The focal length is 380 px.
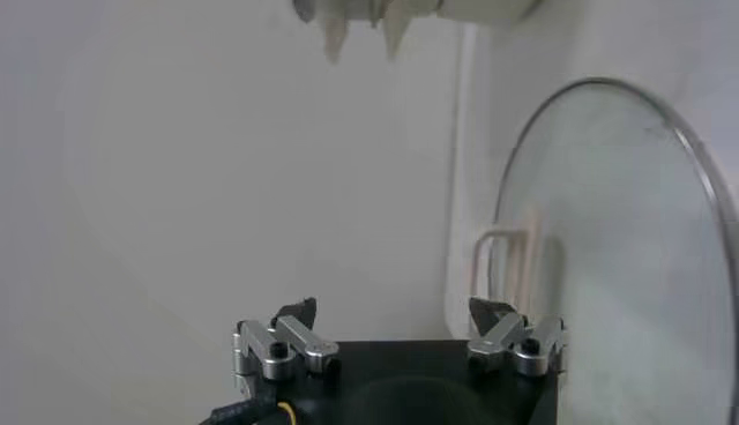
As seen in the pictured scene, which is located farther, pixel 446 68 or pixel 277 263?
pixel 277 263

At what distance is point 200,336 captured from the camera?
2.384 feet

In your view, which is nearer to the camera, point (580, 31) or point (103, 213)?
point (580, 31)

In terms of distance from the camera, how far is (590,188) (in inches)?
9.89

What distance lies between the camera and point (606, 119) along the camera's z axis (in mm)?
238

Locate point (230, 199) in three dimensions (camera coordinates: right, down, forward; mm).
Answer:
(-251, -35, 685)

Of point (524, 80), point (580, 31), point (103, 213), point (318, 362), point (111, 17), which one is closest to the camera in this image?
point (318, 362)

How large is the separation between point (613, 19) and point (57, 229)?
86.4 cm

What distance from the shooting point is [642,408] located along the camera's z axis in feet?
0.649

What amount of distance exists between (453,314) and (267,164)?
1.347 feet

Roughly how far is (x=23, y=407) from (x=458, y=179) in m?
0.944

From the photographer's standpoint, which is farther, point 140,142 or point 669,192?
point 140,142

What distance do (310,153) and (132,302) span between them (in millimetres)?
441

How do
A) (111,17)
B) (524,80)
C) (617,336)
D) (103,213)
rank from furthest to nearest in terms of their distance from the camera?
1. (103,213)
2. (111,17)
3. (524,80)
4. (617,336)

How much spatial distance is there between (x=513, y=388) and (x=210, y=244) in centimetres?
65.4

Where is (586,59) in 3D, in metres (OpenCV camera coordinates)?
(0.151, -0.111, 0.264)

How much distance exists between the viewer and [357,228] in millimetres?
696

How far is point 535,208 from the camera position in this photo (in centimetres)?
33.4

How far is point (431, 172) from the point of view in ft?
2.234

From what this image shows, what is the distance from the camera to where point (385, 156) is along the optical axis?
67.7cm

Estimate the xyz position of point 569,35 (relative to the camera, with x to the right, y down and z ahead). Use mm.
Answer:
(151, -139, 286)

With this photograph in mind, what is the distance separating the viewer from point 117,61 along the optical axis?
2.092 feet

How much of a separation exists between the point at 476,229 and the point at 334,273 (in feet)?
0.978
